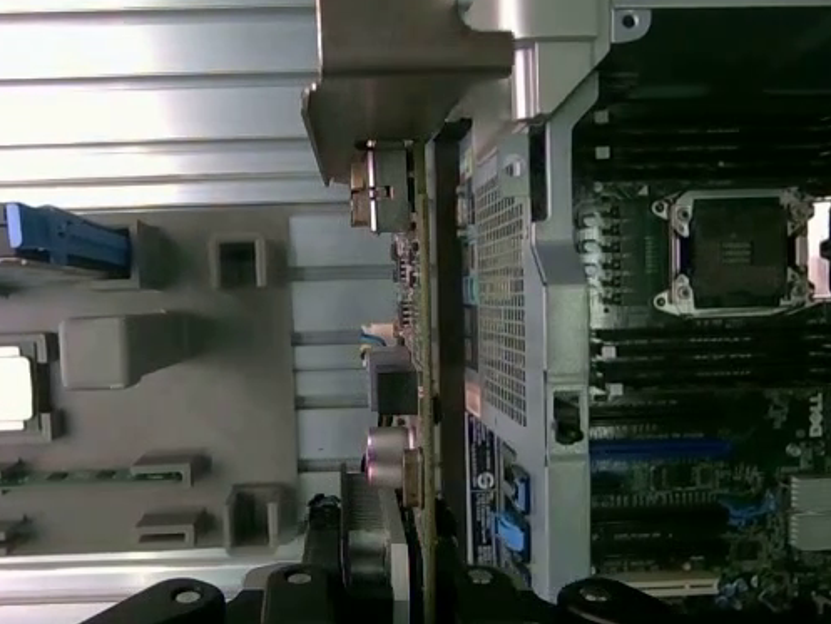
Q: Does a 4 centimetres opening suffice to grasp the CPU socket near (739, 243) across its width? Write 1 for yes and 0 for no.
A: 0
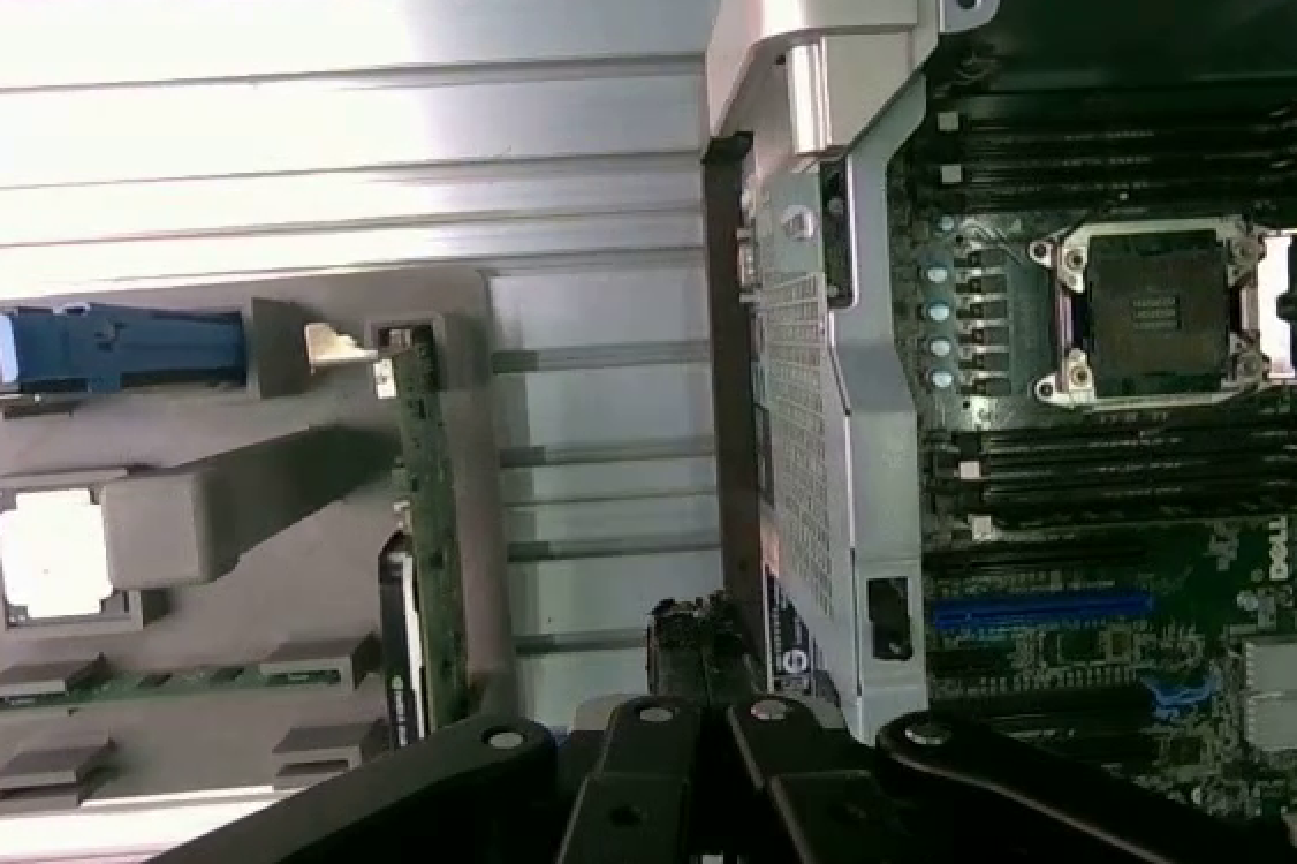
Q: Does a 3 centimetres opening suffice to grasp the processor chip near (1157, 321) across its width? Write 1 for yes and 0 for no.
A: 0
